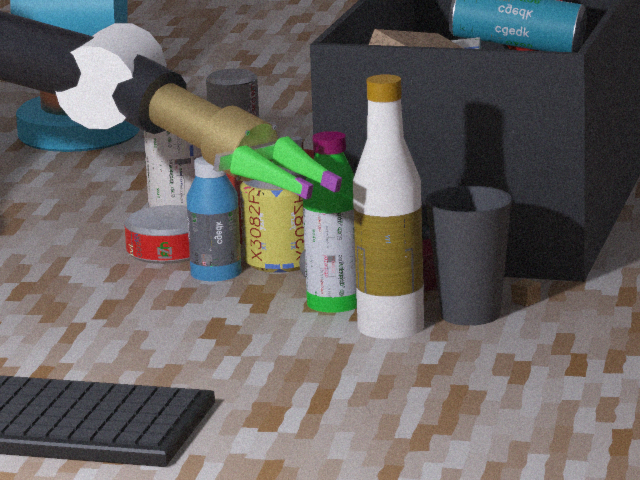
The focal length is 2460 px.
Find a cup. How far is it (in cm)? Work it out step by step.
Pixel: (469, 251)
Edges: (469, 186), (469, 325)
Size in the image = 325 - 186 = 139 px
Physical size ≈ 12.8 cm
Depth = focal length × physical size / size in the image = 2460 × 12.8 / 139 = 226.5 cm
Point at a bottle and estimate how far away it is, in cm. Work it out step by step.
Pixel: (330, 231)
Edges: (327, 131), (330, 312)
Size in the image = √((330 - 327)² + (312 - 131)²) = 181 px
Physical size ≈ 16.7 cm
Depth = focal length × physical size / size in the image = 2460 × 16.7 / 181 = 227.0 cm
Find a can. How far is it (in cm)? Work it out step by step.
Pixel: (521, 23)
Edges: (449, 22), (585, 27)
Size in the image = √((585 - 449)² + (27 - 22)²) = 136 px
Physical size ≈ 13.8 cm
Depth = focal length × physical size / size in the image = 2460 × 13.8 / 136 = 249.6 cm
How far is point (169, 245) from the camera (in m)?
2.387
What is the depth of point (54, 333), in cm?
223.0
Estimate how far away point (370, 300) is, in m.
2.182
